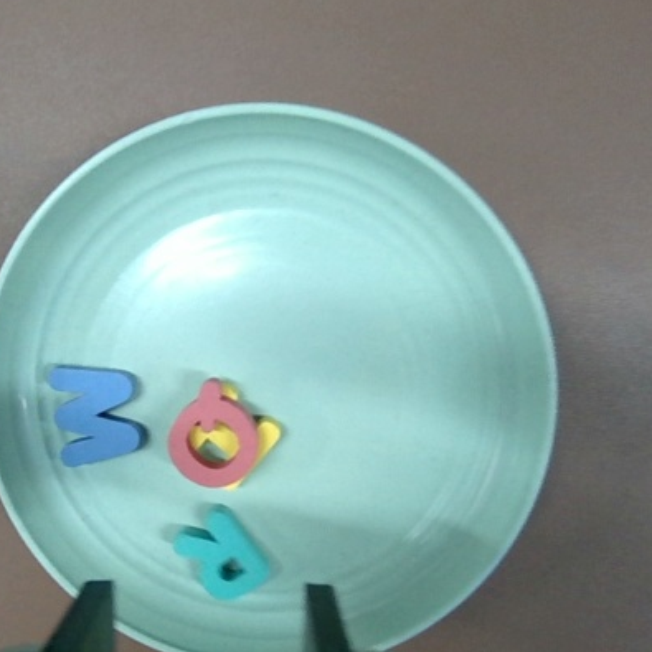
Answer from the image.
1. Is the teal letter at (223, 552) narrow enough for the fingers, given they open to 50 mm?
Yes.
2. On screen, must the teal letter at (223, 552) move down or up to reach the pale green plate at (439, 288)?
Up.
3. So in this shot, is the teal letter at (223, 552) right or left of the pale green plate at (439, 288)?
Left.
